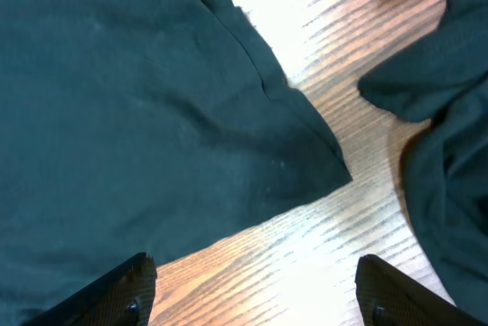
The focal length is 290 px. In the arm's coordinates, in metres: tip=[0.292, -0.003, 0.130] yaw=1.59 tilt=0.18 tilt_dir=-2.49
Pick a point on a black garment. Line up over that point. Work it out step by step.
Black garment: pixel (465, 80)
Going straight down, the gripper lands at: (275, 156)
Offset right in the picture ≈ 0.116 m
Offset up in the picture ≈ 0.059 m
Picture right, in the arm's axes = (cos(yaw), sin(yaw)) = (cos(1.59), sin(1.59)) = (-0.019, 1.000)
Picture up, in the arm's axes = (-sin(yaw), cos(yaw)) = (-1.000, -0.019)
Move = offset right × picture right + offset up × picture up = 0.116 × (-0.019, 1.000) + 0.059 × (-1.000, -0.019) = (-0.061, 0.115) m
New position = tip + move = (0.292, -0.003) + (-0.061, 0.115) = (0.231, 0.112) m
Length of the move = √((-0.061)² + 0.115²) = 0.130 m
Lined up before the move (within 0.02 m)? 0.130 ≥ 0.02, so no
